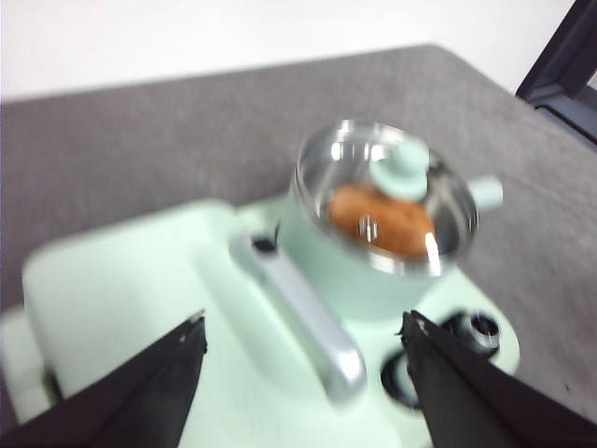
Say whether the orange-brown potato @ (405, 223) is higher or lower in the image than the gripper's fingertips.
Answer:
higher
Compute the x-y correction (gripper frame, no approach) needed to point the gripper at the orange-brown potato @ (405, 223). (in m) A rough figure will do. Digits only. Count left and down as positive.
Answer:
-0.08, 0.04
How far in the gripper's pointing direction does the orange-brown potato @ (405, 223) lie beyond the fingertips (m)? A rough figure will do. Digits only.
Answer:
0.20
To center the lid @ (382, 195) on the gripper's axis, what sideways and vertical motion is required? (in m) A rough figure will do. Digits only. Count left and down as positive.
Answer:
-0.06, 0.02
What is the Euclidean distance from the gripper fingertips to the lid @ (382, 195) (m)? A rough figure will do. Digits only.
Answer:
0.22
